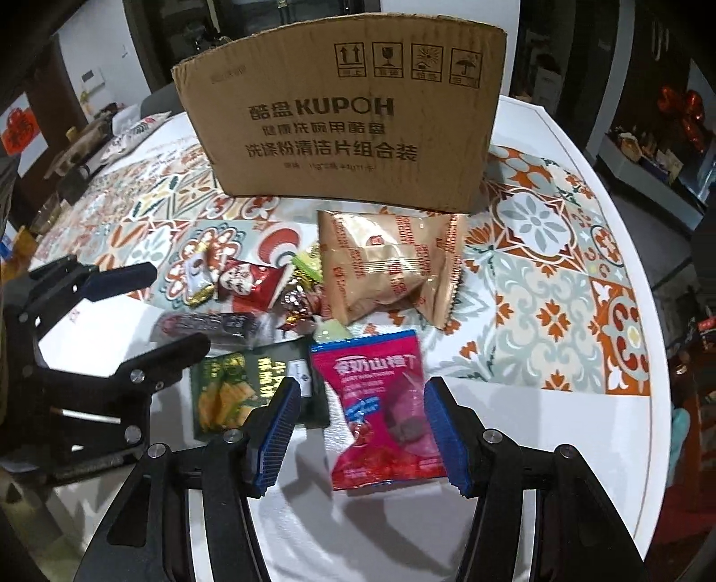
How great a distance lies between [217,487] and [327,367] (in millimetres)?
85

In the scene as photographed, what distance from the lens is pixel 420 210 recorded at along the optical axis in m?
0.21

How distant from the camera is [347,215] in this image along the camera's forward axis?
147 mm

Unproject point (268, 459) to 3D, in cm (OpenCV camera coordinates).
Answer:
(-2.9, 4.6, 7.2)

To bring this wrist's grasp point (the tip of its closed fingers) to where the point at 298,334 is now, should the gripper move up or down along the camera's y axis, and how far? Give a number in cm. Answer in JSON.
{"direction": "up", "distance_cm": 2.2}

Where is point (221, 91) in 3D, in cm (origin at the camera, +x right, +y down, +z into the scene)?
(-10.1, -15.5, 13.1)

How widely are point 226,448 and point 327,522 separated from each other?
3.33 inches

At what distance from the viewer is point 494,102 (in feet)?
0.37

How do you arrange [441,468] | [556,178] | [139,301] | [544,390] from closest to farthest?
[441,468], [544,390], [139,301], [556,178]

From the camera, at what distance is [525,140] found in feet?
0.92

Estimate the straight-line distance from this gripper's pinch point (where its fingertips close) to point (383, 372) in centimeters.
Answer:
1.1

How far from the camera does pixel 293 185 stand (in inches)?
8.38

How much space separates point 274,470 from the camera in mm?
74

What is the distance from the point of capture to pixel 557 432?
0.396 feet

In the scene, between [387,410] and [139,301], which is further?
[139,301]

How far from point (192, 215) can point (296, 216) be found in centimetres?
12.8

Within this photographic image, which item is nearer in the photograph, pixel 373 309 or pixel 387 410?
pixel 387 410

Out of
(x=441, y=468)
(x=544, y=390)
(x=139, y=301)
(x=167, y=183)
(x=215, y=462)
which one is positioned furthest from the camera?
(x=167, y=183)

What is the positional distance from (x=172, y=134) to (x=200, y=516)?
27.90 inches

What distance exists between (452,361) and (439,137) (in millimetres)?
137

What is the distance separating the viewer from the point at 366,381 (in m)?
0.12

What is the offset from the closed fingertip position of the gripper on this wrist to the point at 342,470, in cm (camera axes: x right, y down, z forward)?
(-1.0, 3.5, -2.2)

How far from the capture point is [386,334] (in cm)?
14.6

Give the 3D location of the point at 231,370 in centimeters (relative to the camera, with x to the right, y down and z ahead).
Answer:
(-7.5, 3.6, 14.4)

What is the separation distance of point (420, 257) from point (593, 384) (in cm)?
14.5

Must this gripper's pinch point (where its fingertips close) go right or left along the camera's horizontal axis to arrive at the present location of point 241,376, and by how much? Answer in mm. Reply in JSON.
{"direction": "left", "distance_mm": 69}

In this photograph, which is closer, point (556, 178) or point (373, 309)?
point (373, 309)
